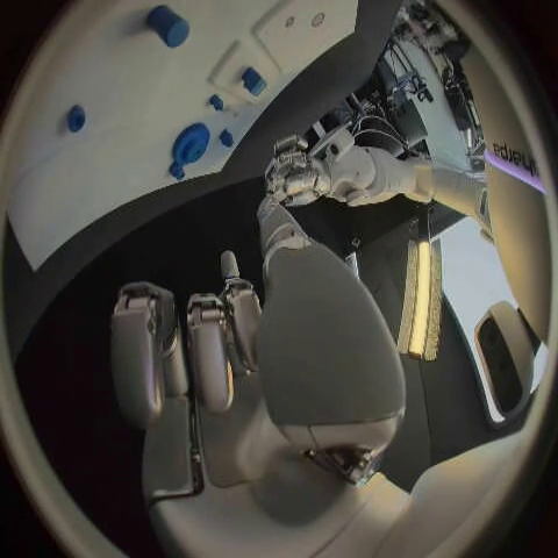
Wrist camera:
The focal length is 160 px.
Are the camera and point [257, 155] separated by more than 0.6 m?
no
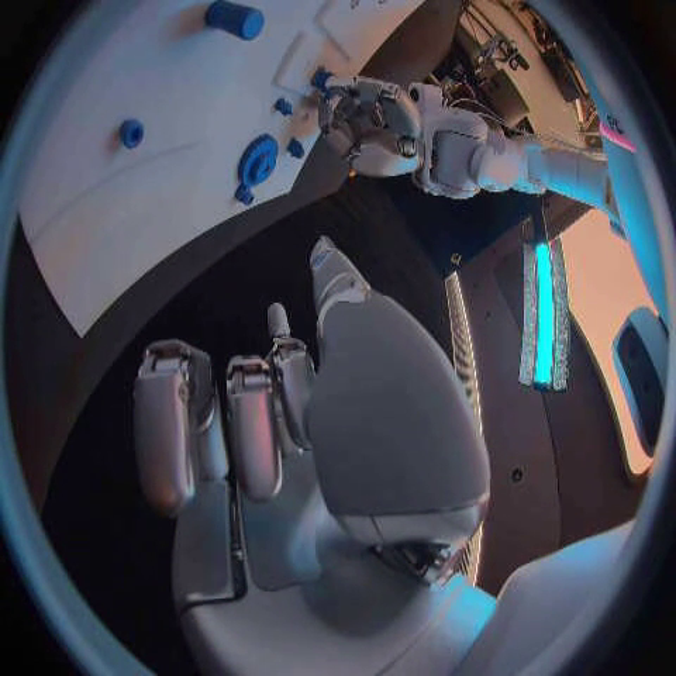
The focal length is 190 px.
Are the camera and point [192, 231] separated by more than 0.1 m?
yes
